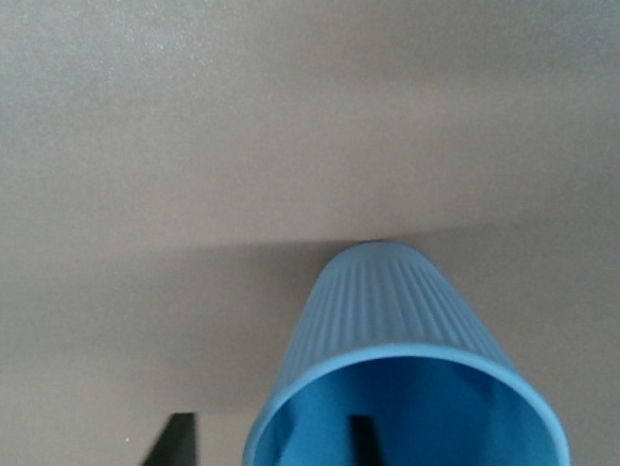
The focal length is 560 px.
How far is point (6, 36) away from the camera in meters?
0.203

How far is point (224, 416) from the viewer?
255 millimetres

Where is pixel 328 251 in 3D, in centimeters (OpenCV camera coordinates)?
(0.8, 0.7, 22.8)

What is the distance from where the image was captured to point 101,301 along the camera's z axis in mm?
237

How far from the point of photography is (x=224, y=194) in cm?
22.1

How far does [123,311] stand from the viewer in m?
0.238

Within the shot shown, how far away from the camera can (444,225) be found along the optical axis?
223mm

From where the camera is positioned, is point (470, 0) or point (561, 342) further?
point (561, 342)

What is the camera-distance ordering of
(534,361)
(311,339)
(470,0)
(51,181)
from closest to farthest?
(311,339)
(470,0)
(51,181)
(534,361)

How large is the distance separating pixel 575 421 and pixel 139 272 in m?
0.206

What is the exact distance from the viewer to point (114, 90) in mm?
208

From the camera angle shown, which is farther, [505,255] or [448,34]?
[505,255]

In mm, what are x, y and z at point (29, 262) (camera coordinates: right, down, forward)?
(-117, 12, 232)

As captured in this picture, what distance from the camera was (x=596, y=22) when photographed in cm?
19.8

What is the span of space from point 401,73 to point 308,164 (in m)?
0.047

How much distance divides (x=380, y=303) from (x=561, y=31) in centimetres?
12.5

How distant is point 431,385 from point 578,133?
11.0 centimetres

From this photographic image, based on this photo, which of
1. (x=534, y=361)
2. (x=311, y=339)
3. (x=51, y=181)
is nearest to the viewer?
(x=311, y=339)

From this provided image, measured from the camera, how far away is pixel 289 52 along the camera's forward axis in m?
0.203

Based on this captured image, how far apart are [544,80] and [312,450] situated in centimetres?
15.4

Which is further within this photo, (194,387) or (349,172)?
(194,387)

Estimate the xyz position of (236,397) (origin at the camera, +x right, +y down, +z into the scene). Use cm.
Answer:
(-3.4, 7.5, 25.1)

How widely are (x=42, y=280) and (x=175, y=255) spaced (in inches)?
2.32
